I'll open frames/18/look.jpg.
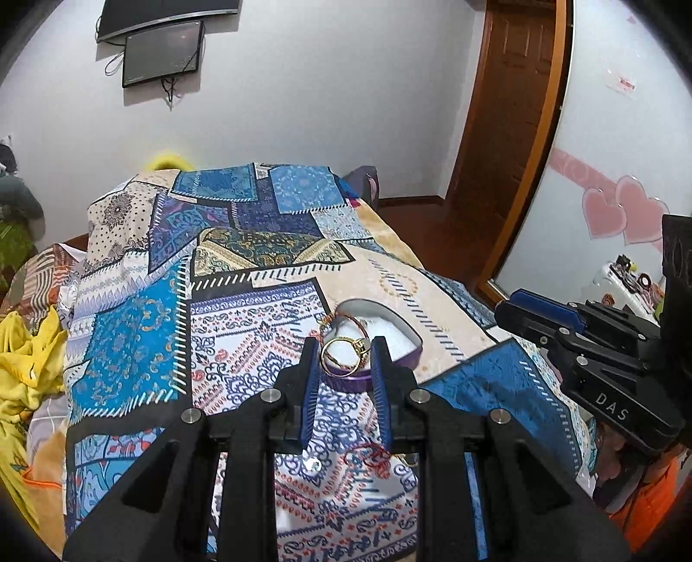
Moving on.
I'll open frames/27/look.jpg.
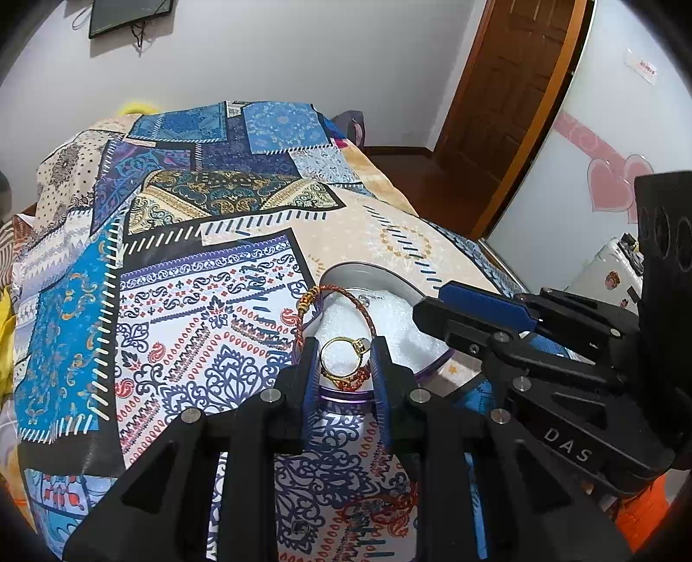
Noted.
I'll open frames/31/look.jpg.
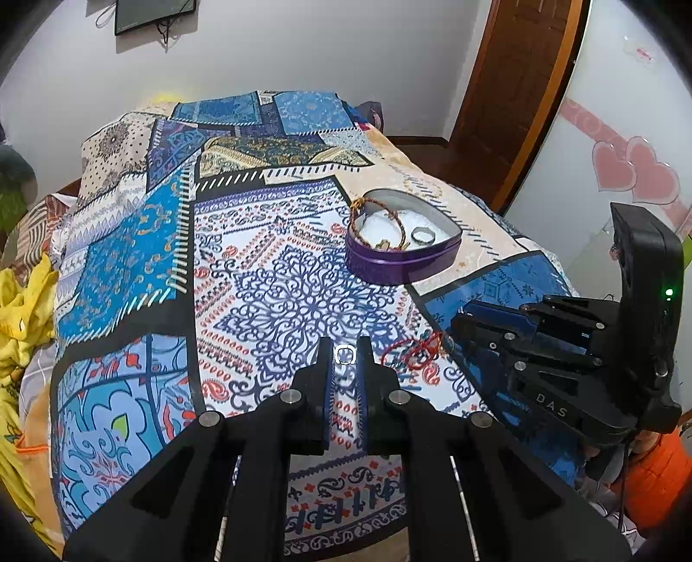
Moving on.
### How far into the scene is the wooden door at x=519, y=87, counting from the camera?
1.154 metres.

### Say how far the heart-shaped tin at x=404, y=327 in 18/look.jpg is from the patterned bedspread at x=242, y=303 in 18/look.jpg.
0.193 metres.

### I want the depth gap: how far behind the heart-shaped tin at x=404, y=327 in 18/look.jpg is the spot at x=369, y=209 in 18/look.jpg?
0.482 metres.

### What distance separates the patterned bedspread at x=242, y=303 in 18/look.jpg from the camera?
0.310 metres.

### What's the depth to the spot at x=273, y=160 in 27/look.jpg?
0.516 metres.

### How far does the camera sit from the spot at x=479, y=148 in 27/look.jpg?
1.571 metres.

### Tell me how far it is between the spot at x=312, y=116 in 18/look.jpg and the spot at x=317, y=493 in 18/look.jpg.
1.586 metres.

